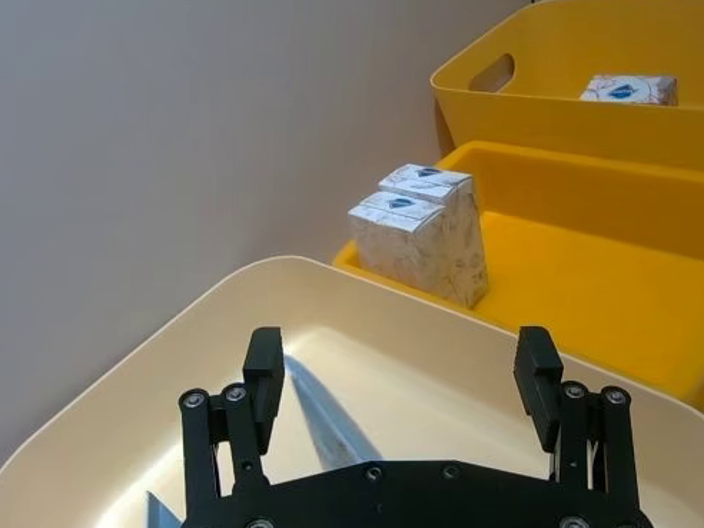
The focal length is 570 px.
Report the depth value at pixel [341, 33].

approx. 427 mm

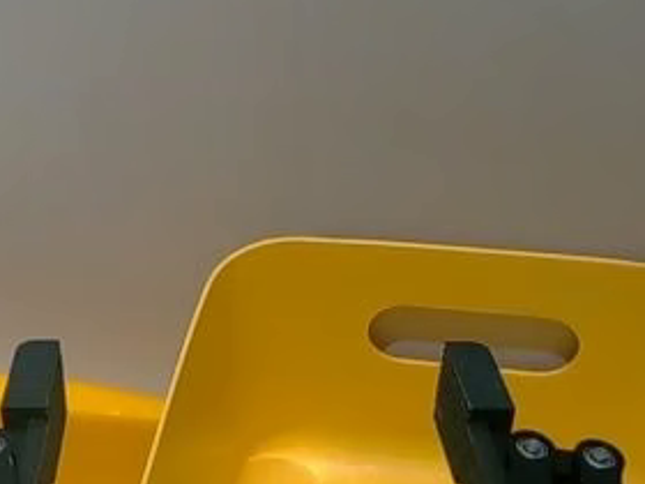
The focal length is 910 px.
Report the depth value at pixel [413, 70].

approx. 304 mm

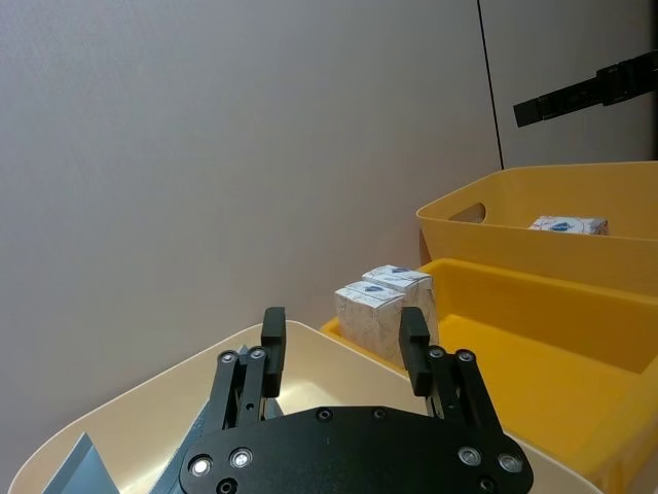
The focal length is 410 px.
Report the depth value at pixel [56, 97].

approx. 303 mm

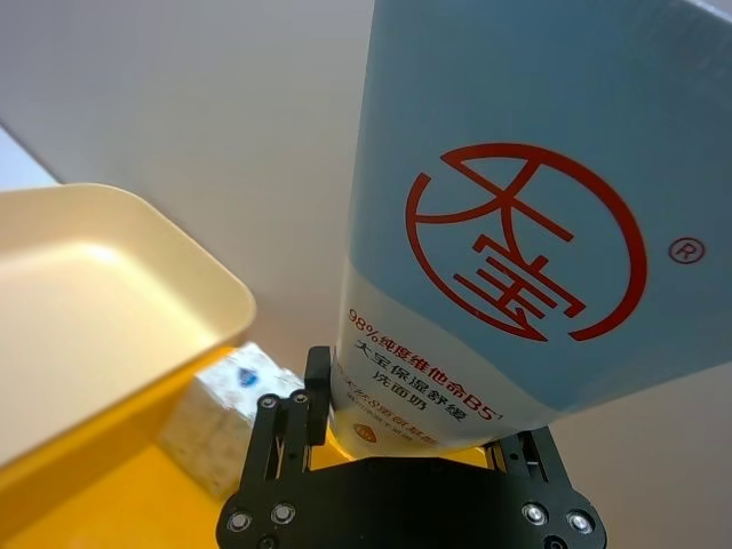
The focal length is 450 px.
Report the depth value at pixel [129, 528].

approx. 313 mm

